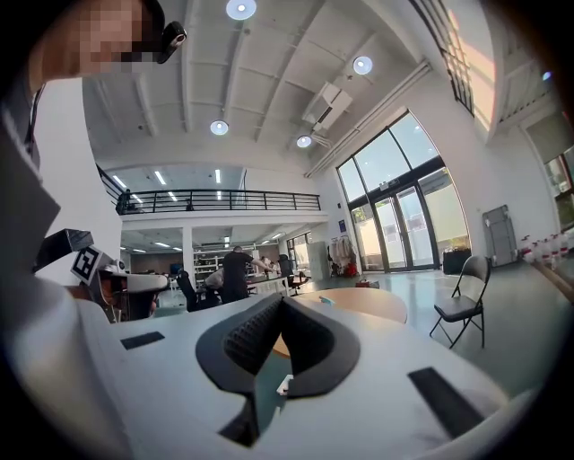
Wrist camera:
depth reading for point x=206, y=166 (m) = 5.20
distance camera to point x=354, y=286 (m) = 3.11
point x=188, y=149 range from camera (m) = 3.77
point x=279, y=219 distance from lens (m) = 4.48
Euclidean point x=354, y=286–point x=188, y=149 (m) = 6.68
depth offset point x=308, y=210 relative to point x=393, y=152 (m) = 2.04
